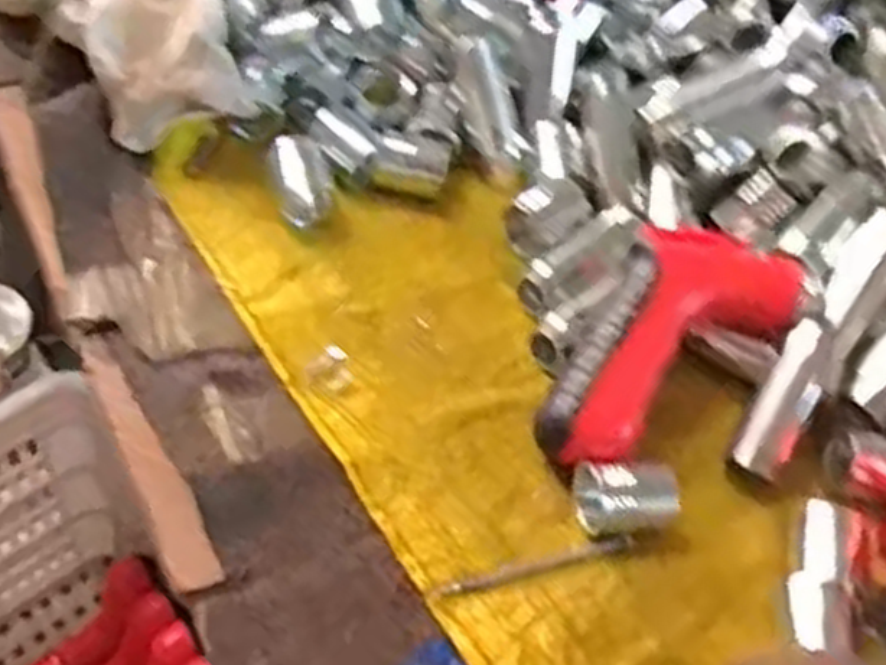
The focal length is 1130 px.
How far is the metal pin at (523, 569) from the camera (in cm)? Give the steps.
Edge pixels: (433, 596), (634, 539)
Physical span ≈ 8.5 cm
Apparent span = √((634 - 433)² + (596 - 539)²) = 209 px
Depth = focal length × physical span / apparent span = 1130 × 8.5 / 209 = 46.0 cm
